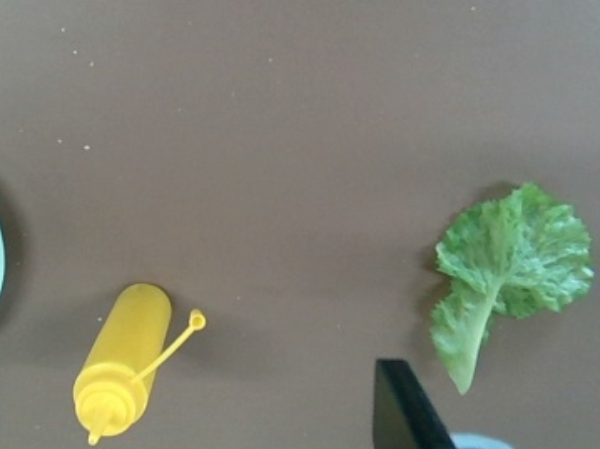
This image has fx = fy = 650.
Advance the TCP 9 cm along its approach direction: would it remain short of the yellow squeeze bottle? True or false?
True.
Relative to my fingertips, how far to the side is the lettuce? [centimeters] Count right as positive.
24
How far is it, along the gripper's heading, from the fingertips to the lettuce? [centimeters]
34
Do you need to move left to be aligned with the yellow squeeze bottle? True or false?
True.
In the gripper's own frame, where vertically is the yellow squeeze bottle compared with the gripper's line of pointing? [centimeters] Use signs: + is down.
12
